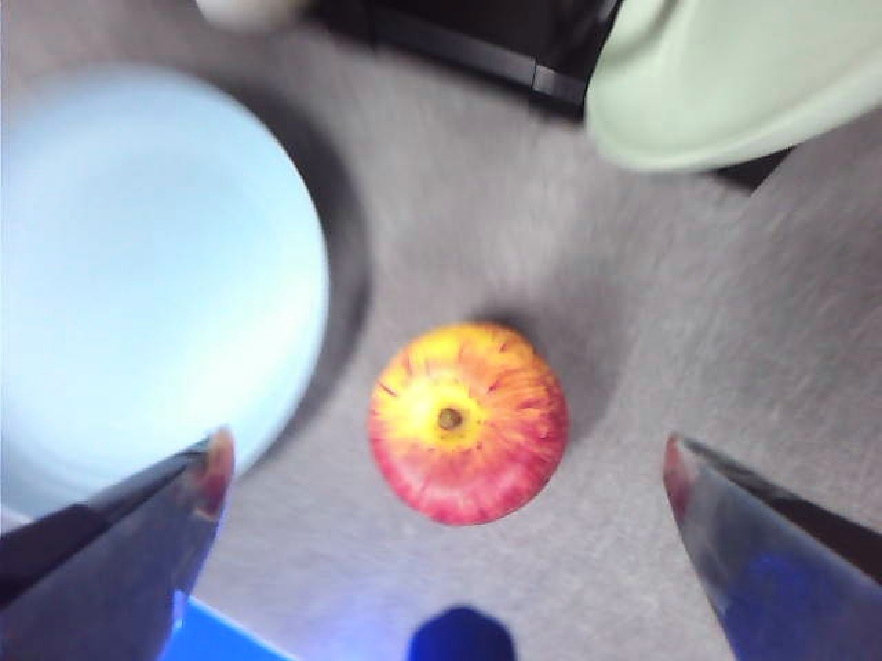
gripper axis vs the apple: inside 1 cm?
No

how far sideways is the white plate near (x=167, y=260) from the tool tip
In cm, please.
Left 13.3 cm

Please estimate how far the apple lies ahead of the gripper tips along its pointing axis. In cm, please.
~6.5 cm

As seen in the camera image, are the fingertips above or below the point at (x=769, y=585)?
Above

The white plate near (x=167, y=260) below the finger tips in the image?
No

